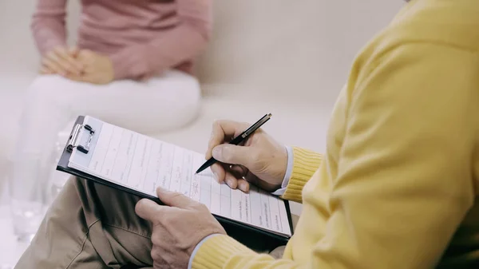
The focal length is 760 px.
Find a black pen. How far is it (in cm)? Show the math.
Position in the image: (239, 139)
Edges: (196, 172), (271, 114)
Size in pixels = sqrt((271 - 196)^2 + (172 - 114)^2) = 95 px
True size: about 12.3 cm
Depth = focal length * true size / size in pixels = 760 * 12.3 / 95 = 98.4 cm
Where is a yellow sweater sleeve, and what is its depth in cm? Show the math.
Position in the image: (301, 172)
Edges: (290, 199), (310, 150)
Size in pixels = sqrt((310 - 290)^2 + (199 - 150)^2) = 53 px
True size: about 6.8 cm
Depth = focal length * true size / size in pixels = 760 * 6.8 / 53 = 97.5 cm
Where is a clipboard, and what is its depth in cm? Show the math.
Position in the image: (229, 224)
Edges: (65, 146), (282, 245)
Size in pixels = sqrt((282 - 65)^2 + (245 - 146)^2) = 239 px
True size: about 29.2 cm
Depth = focal length * true size / size in pixels = 760 * 29.2 / 239 = 92.9 cm
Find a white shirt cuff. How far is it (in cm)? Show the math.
Position in the image: (287, 172)
Edges: (279, 195), (292, 148)
Size in pixels = sqrt((292 - 279)^2 + (195 - 148)^2) = 49 px
True size: about 6.3 cm
Depth = focal length * true size / size in pixels = 760 * 6.3 / 49 = 97.7 cm
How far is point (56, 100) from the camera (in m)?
1.289
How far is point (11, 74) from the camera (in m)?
1.615
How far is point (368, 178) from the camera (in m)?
0.694
